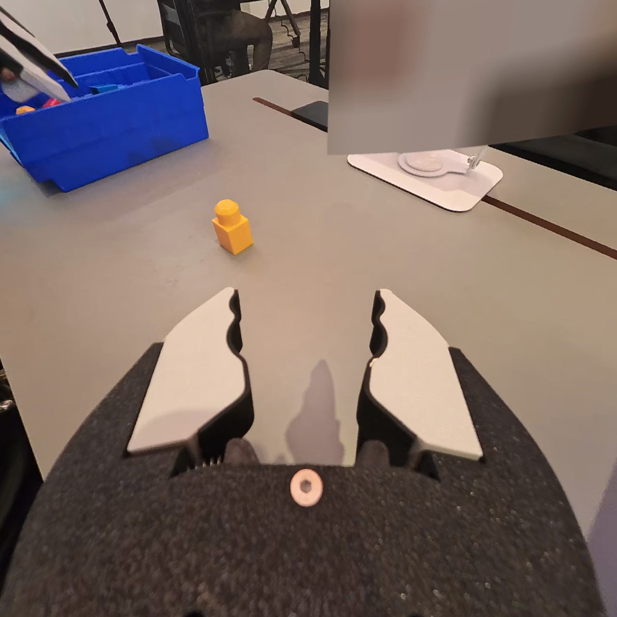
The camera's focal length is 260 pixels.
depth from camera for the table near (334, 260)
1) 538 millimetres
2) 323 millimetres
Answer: 2)
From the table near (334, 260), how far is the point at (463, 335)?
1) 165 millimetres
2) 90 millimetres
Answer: 1)
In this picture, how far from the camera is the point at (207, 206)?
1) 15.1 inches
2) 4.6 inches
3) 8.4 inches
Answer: 1)
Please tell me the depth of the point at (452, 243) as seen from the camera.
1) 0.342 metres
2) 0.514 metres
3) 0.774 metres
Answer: 1)
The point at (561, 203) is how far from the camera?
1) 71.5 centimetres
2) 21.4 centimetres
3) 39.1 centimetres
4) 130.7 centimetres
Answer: 3)
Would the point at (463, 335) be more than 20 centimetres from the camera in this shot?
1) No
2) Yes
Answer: 2)
